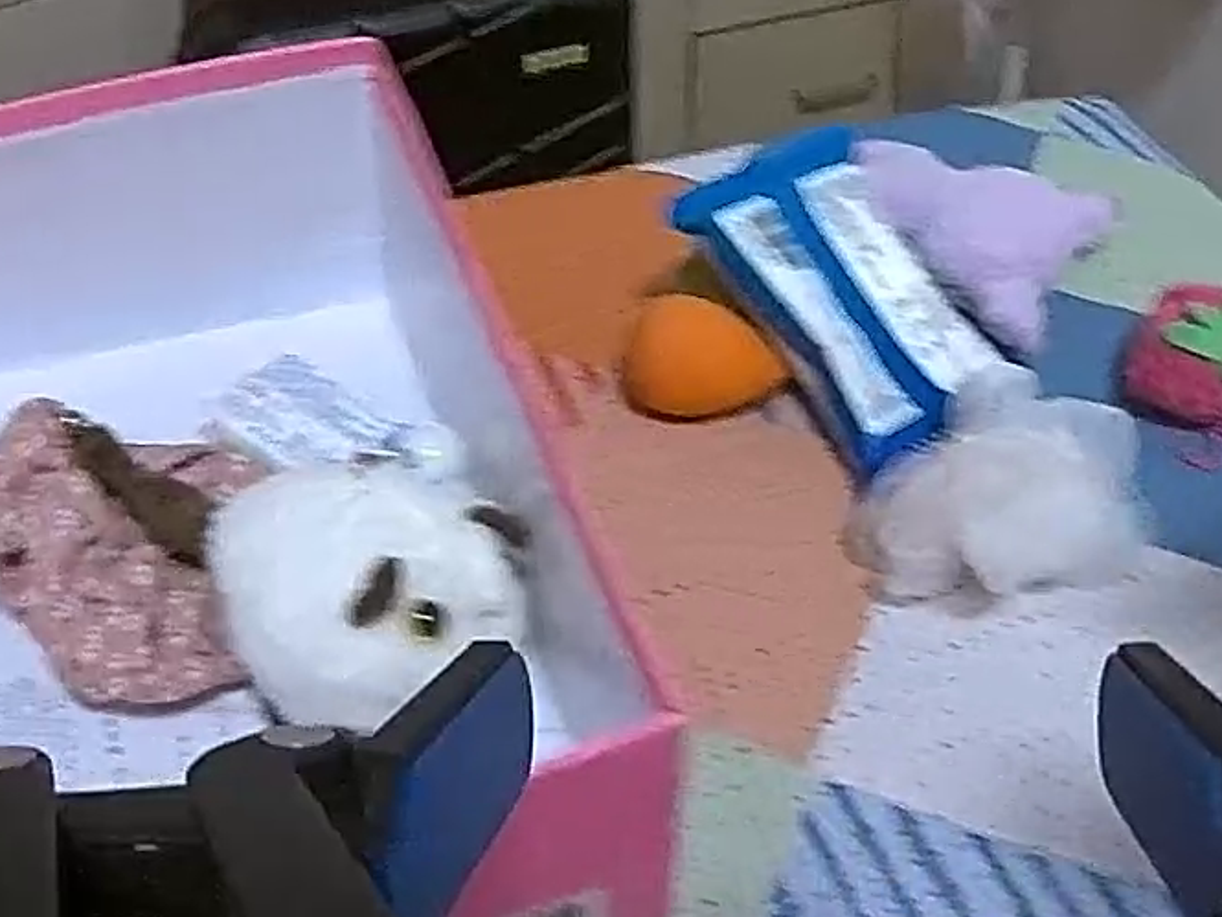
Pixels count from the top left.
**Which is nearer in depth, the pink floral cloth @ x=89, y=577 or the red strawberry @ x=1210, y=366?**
the pink floral cloth

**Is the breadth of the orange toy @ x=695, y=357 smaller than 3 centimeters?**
no

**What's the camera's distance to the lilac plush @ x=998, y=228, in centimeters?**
50.9 centimeters

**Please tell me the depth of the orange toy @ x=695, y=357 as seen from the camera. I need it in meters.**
0.453 meters

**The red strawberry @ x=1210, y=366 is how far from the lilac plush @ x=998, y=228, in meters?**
0.096 meters

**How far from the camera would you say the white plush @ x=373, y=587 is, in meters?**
0.320 meters

